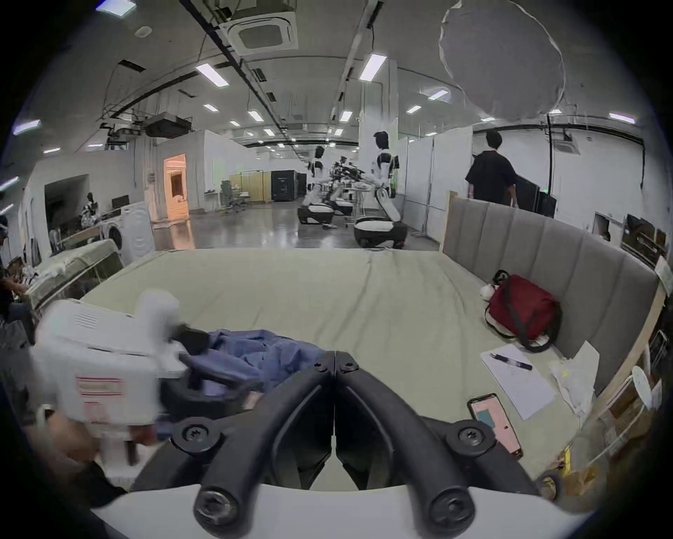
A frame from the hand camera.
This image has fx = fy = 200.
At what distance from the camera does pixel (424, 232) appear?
323.6 cm
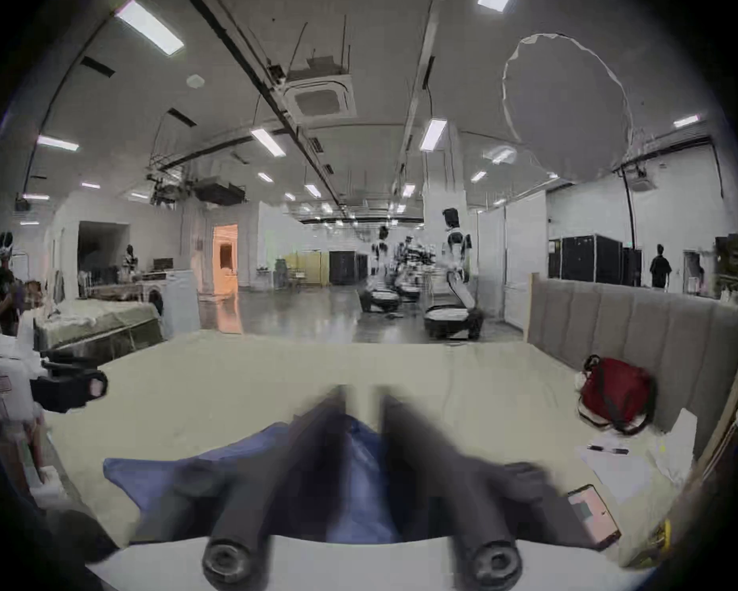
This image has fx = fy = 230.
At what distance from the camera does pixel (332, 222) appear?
788.7 cm
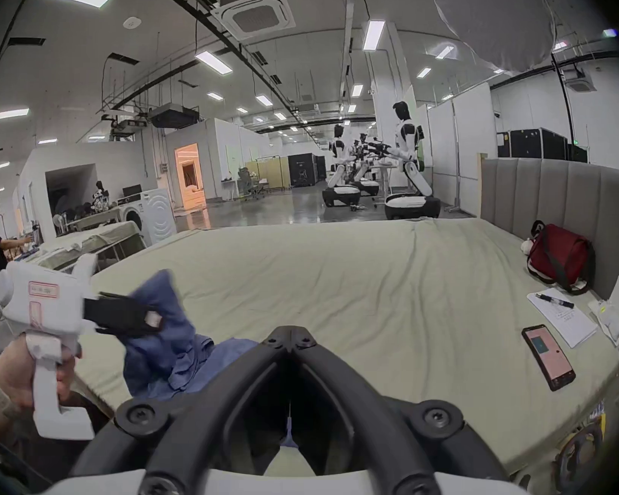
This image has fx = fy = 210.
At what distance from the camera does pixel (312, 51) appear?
506.6 cm
